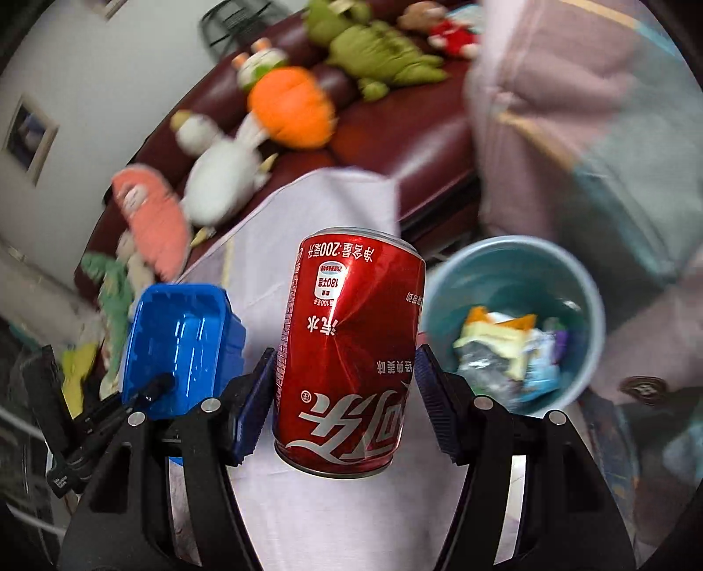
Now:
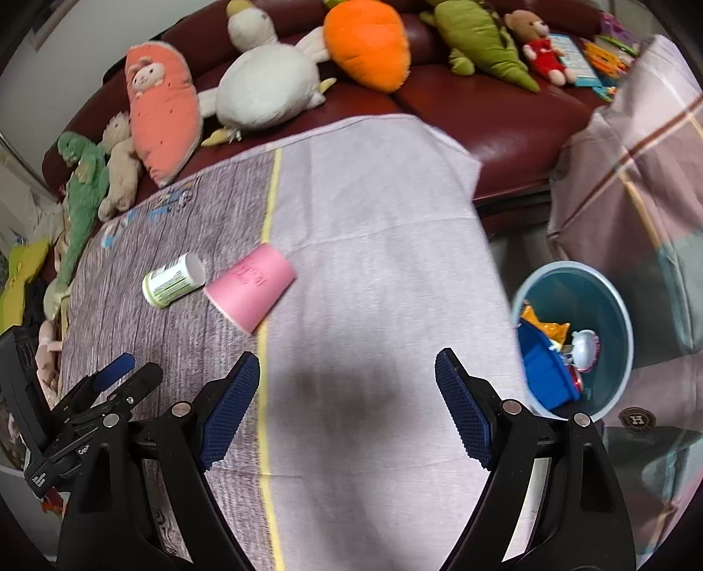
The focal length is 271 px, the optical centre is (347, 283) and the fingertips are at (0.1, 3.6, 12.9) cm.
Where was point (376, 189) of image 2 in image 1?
[285, 250]
